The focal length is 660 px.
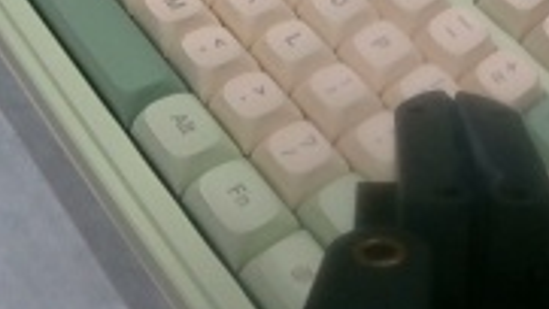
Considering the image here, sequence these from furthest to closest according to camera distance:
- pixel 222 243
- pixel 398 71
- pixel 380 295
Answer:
pixel 398 71
pixel 222 243
pixel 380 295

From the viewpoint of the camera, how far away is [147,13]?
0.598ft

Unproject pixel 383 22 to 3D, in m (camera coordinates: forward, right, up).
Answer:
(0.178, 0.030, 0.036)

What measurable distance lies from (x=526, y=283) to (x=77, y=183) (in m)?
0.138

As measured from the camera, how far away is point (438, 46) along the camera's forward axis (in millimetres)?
173

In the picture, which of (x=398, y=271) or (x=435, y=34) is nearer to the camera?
(x=398, y=271)

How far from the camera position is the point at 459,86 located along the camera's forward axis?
174 millimetres

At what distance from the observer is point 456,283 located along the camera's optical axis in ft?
0.254

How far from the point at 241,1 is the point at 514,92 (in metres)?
0.078

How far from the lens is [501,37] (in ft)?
0.582

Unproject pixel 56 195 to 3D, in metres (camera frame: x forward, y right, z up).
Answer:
(0.184, -0.055, -0.010)

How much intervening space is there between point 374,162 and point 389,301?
0.096m

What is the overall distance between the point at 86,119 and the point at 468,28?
101 millimetres

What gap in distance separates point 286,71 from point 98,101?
0.047 m

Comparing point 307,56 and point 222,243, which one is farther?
point 307,56

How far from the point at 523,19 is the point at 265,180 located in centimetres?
8.7

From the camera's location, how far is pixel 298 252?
0.144 m

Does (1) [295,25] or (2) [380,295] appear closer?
(2) [380,295]

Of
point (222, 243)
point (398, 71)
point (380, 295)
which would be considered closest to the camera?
point (380, 295)

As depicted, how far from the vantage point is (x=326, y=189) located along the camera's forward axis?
0.152m

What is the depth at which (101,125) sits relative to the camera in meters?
0.170

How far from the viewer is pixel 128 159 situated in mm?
165

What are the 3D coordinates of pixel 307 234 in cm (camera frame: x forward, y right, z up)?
(15.0, 0.8, -1.8)
